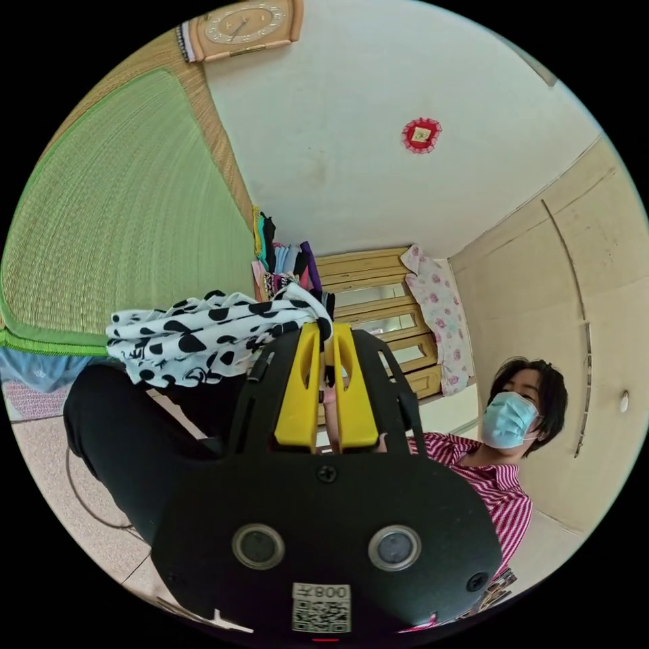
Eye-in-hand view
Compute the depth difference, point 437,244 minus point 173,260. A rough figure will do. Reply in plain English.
Relative to point 173,260, point 437,244 is further back by 2.3 m.
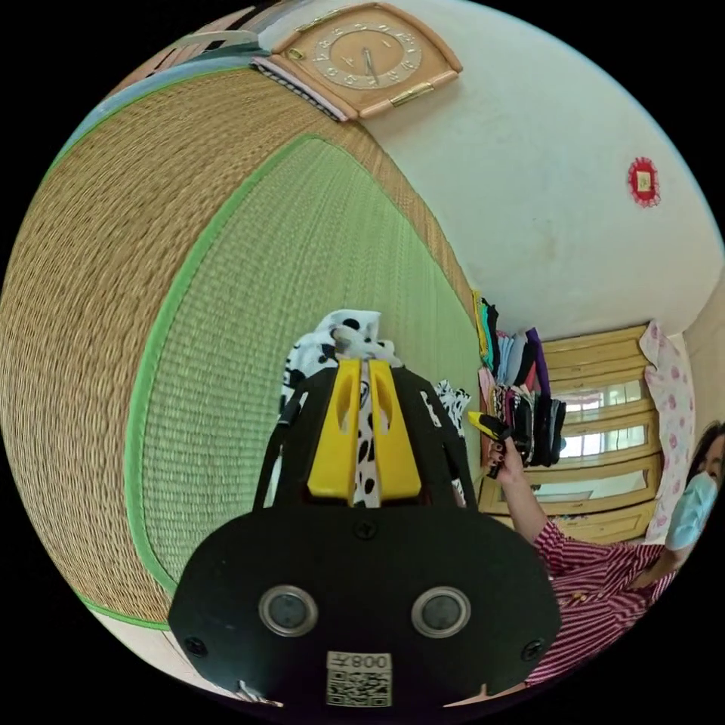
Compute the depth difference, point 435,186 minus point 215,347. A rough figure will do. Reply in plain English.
Relative to point 215,347, point 435,186 is further back by 0.5 m.
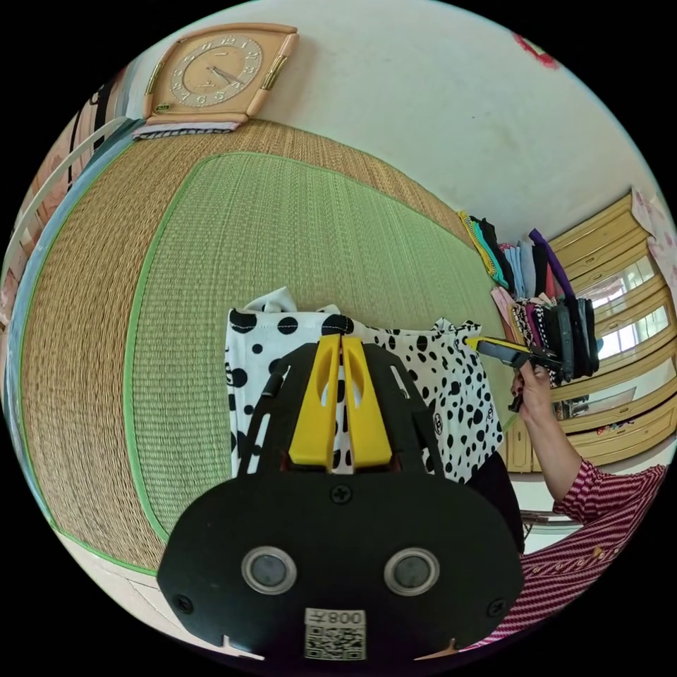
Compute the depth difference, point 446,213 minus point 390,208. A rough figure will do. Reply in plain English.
Relative to point 390,208, point 446,213 is further back by 0.3 m.
